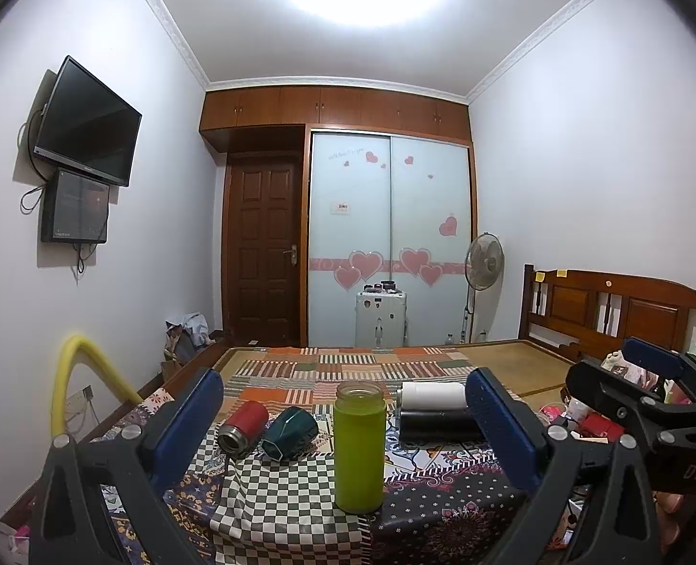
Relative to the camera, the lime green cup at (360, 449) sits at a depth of 27.9 cm.
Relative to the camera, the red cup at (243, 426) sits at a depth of 41.6 cm.
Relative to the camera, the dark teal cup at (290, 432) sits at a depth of 40.5 cm.
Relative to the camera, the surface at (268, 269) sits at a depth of 292.5 cm.
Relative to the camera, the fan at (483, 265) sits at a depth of 194.2 cm.
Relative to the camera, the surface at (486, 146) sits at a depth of 216.4 cm.
